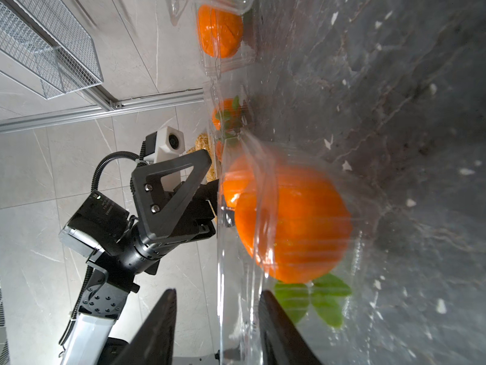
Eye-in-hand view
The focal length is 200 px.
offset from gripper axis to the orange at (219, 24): left 0.003 metres, up 0.137 metres
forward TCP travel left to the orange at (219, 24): 0.238 metres
